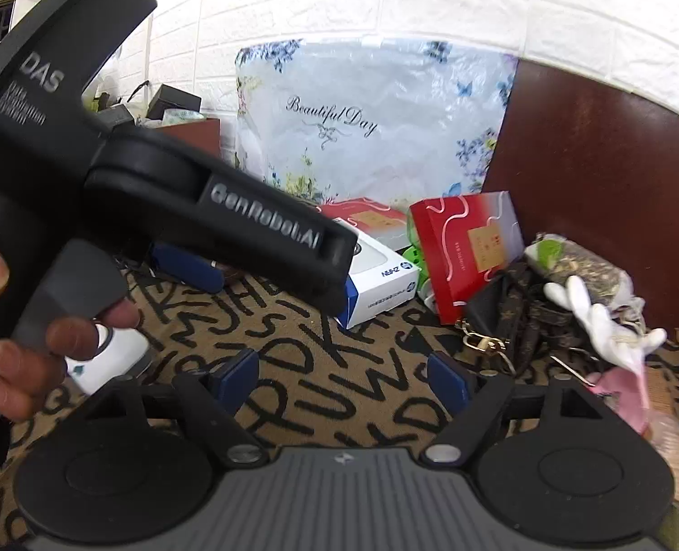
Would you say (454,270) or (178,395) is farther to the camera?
(454,270)

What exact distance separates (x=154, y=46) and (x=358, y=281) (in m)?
0.996

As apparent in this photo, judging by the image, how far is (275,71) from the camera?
46.7 cm

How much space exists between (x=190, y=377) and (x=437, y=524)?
0.246 feet

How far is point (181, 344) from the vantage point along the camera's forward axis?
0.223 metres

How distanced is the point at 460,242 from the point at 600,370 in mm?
162

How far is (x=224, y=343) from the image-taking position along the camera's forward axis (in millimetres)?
231

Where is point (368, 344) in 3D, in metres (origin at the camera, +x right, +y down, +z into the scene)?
(0.021, 0.051, 0.246)

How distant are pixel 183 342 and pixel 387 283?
16.0cm

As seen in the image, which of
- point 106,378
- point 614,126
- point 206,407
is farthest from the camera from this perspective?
point 614,126

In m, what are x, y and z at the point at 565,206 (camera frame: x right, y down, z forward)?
(0.231, -0.071, 0.285)

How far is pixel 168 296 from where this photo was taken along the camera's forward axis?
0.268 m

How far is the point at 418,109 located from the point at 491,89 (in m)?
0.091

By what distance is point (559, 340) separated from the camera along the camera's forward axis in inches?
7.98

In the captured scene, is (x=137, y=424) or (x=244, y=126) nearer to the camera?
(x=137, y=424)

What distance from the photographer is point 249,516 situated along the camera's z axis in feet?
0.132

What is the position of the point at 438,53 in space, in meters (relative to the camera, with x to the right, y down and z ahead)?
(0.109, -0.249, 0.307)

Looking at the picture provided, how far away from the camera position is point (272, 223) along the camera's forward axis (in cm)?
7.6

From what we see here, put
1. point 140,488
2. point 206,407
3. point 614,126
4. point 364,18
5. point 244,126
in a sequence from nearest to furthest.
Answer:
point 140,488 → point 206,407 → point 614,126 → point 364,18 → point 244,126

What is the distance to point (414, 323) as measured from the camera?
10.59 inches

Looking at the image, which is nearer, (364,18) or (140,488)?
(140,488)

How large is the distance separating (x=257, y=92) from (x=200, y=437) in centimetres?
57.8

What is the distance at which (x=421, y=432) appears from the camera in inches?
7.22
